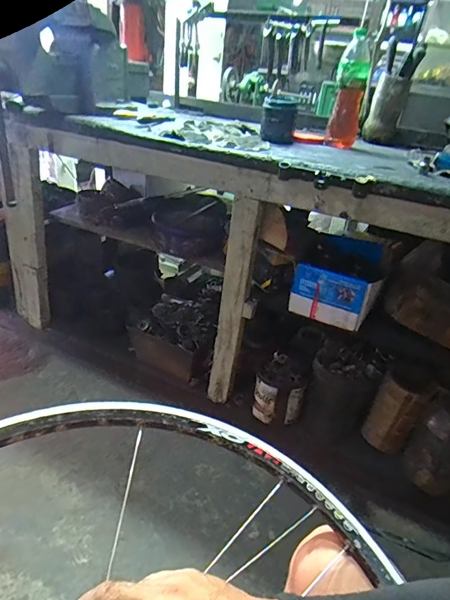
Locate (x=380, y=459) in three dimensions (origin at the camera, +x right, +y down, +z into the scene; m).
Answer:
(0.435, 0.447, 1.138)

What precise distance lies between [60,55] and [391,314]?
1.08 m

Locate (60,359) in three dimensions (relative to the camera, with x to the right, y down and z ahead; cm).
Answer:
(-60.1, 21.9, 148.7)

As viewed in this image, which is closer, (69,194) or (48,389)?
(48,389)

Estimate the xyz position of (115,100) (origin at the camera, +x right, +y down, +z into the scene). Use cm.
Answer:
(-33.0, -59.9, 122.2)

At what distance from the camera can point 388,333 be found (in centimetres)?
109.3

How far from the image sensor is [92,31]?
1.08 meters

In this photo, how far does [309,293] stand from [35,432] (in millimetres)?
757

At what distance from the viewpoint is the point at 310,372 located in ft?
3.79

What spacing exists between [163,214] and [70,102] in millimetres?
426

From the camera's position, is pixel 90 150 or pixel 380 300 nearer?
pixel 380 300

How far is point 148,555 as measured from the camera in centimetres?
93.7

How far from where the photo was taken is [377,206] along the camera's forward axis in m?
0.86

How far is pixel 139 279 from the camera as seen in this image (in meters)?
1.74

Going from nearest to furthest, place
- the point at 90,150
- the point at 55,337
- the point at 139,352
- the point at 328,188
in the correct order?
the point at 328,188 < the point at 90,150 < the point at 139,352 < the point at 55,337

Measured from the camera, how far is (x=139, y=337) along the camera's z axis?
1318 millimetres

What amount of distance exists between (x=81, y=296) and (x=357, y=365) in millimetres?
1104

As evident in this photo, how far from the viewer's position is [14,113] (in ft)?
3.78

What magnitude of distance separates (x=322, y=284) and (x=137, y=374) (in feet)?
2.40

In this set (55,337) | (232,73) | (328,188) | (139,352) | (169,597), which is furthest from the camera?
(232,73)

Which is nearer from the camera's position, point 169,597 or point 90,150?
point 169,597

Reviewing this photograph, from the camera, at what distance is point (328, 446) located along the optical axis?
3.855ft

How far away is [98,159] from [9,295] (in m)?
0.74
